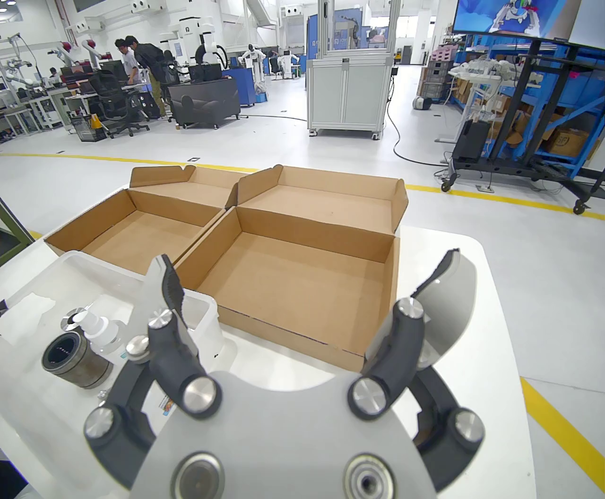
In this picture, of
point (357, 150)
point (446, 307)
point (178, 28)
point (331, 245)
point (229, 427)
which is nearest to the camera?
point (229, 427)

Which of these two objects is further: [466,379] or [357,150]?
[357,150]

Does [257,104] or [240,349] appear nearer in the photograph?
[240,349]

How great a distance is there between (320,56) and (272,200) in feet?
8.638

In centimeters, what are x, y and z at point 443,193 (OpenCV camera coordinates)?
(114.0, -34.7, 169.6)

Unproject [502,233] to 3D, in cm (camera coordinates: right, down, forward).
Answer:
(127.9, -3.1, 131.6)

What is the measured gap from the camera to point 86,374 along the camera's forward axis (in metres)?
0.270

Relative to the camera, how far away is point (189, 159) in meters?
2.462

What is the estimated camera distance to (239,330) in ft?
1.115

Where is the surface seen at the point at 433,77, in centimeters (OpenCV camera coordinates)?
(241.1, -279.5, 371.7)

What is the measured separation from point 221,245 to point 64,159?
12.687ft

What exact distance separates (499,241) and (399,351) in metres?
1.676

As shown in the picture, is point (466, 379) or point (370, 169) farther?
point (370, 169)

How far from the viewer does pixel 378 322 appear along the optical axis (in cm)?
33.2

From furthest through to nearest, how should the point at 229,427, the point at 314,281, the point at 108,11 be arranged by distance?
the point at 108,11, the point at 314,281, the point at 229,427

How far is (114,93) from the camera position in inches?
129.39

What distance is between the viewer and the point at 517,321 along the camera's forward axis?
89.0cm

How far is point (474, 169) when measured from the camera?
176.1cm

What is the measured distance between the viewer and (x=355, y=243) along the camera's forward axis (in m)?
0.421

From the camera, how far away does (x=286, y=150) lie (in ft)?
8.310

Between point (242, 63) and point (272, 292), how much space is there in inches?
214.92

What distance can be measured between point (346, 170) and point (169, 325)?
215.3cm

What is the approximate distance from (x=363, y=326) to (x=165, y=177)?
659mm
